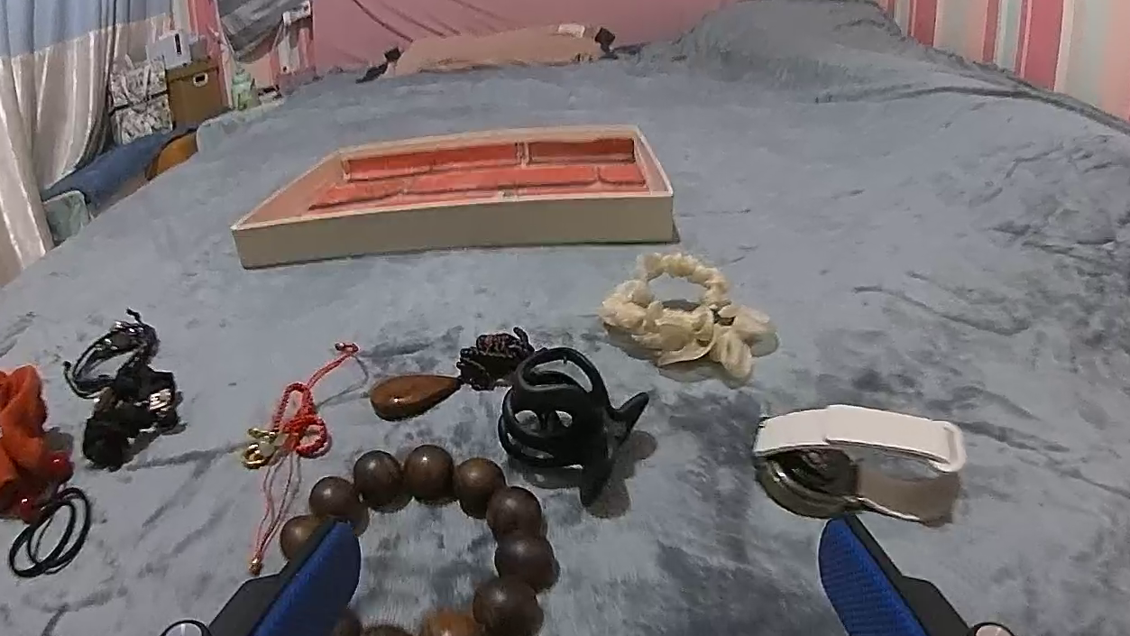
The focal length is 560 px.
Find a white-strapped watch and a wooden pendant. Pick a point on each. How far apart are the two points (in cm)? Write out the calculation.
White-strapped watch: at (807, 465), depth: about 20.2 cm
Wooden pendant: at (406, 395), depth: about 23.4 cm
Offset in the image plane: about 16.6 cm
Depth offset = 23.4 - 20.2 = 3.2 cm
Distance = sqrt(offset in the image plane^2 + depth offset^2) = sqrt(16.6^2 + 3.2^2) = 16.9 cm
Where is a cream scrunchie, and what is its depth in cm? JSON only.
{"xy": [721, 330], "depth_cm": 25.2}
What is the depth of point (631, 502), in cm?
19.9
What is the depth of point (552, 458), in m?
0.208
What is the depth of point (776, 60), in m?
1.032
